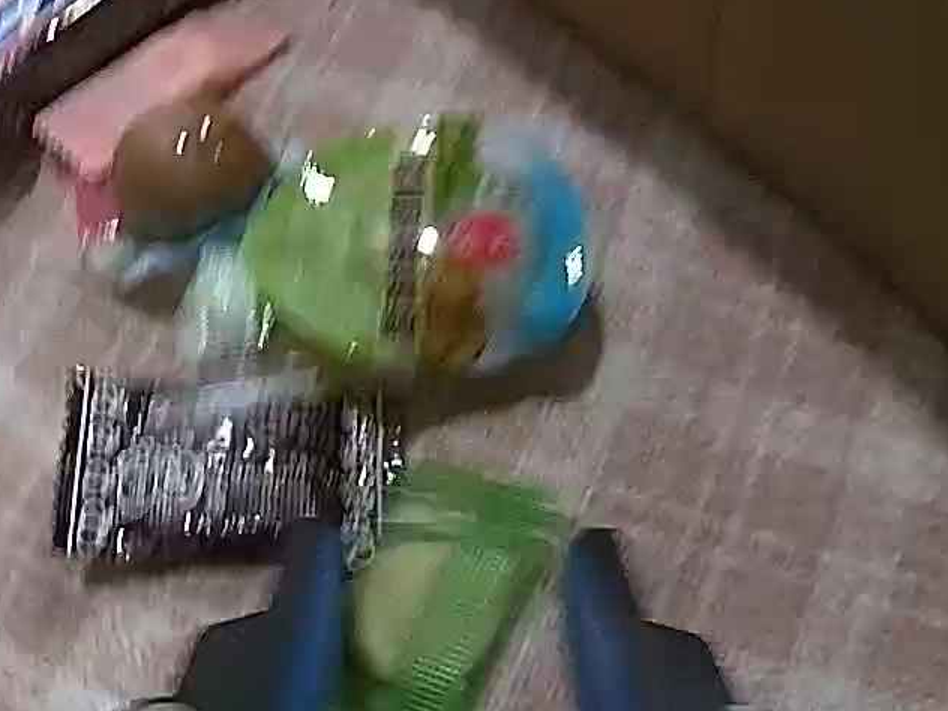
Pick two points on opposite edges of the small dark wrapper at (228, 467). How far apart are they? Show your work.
Real size ≈ 2.6 cm
Edge pixels: (223, 557), (233, 381)
Size in the image = √((233 - 223)² + (557 - 381)²) = 176 px
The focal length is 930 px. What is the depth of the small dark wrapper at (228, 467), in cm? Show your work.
Depth = focal length · real size / size in the image = 930 · 2.6 / 176 = 13.7 cm
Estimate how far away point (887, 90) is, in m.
0.11
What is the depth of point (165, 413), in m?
0.14
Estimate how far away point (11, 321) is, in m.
0.15
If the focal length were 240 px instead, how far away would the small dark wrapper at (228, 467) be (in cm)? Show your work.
Depth = focal length · real size / size in the image = 240 · 2.6 / 176 = 3.5 cm
